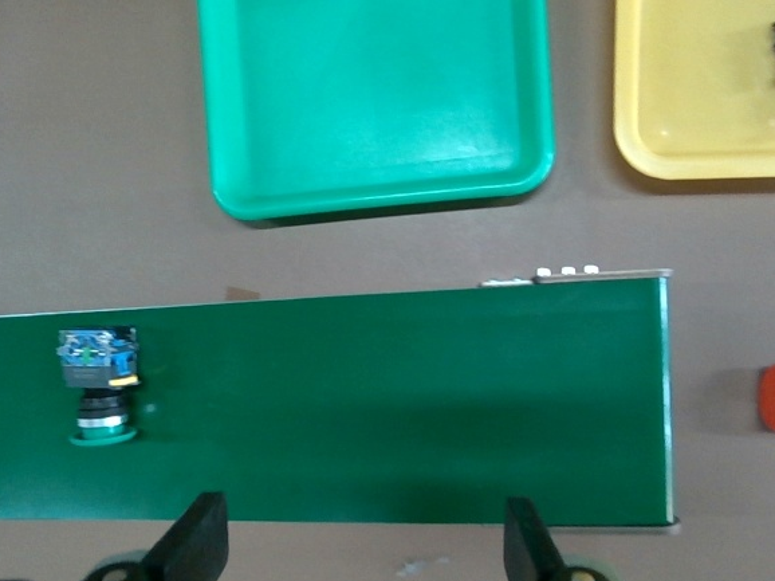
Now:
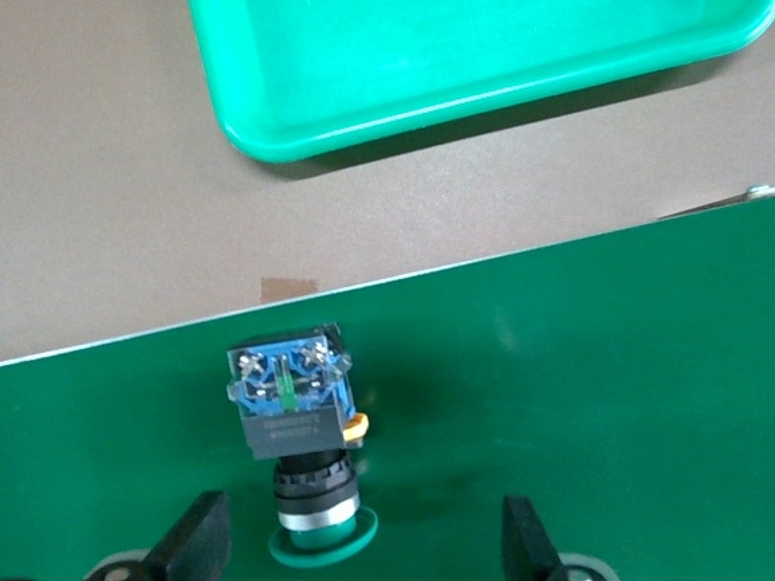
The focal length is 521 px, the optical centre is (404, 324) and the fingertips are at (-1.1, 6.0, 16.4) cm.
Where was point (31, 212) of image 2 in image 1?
[99, 225]
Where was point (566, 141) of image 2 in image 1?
[422, 229]
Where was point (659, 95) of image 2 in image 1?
[485, 210]
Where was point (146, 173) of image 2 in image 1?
[170, 212]
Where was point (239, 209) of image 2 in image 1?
[221, 243]
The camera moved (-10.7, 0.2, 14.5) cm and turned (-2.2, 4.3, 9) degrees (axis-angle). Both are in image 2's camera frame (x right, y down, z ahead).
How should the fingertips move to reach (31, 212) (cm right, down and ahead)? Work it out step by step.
In image 1: (99, 225)
Lens distortion: small
With the camera's turn undone = (99, 225) rotated by (2.2, -4.3, -9) degrees = (28, 254)
Parallax in y = 254 - 212 = 42 px
Pixels from centre = 254 - 324 = -70 px
Depth = (focal length * move down - pixels from centre * move ahead) / parallax = (521 * 0.2 - (-70) * 14.5) / 42 = (104.2 - (-1015)) / 42 = 1119.2 / 42 = 26.6 cm
Right of the camera: about -19.3 cm
Down from the camera: about -5.8 cm
From the fingertips = (right, down, depth) - fingertips = (-19.3, -5.8, 26.6) - (-1.1, 6.0, 16.4) = (-18.2, -11.8, 10.2) cm
Is that point where the fingertips would close? no
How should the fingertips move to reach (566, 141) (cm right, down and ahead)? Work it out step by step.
In image 1: (422, 229)
Lens distortion: small
With the camera's turn undone = (422, 229) rotated by (2.2, -4.3, -9) degrees = (366, 210)
Parallax in x = 366 - 566 = -200 px
Pixels from centre = 366 - 404 = -38 px
Depth = (focal length * move right - pixels from centre * move ahead) / parallax = (521 * (-10.7) - (-38) * 14.5) / (-200) = (-5574.7 - (-551)) / (-200) = -5023.7 / (-200) = 25.1 cm
Right of the camera = (x - centre x) * depth / focal length = (566 - 404) * 25.1 / 521 = 7.8 cm
Down from the camera = (y - centre y) * depth / focal length = (141 - 324) * 25.1 / 521 = -8.8 cm
From the fingertips = (right, down, depth) - fingertips = (7.8, -8.8, 25.1) - (-1.1, 6.0, 16.4) = (8.9, -14.8, 8.7) cm
Is that point where the fingertips would close? no
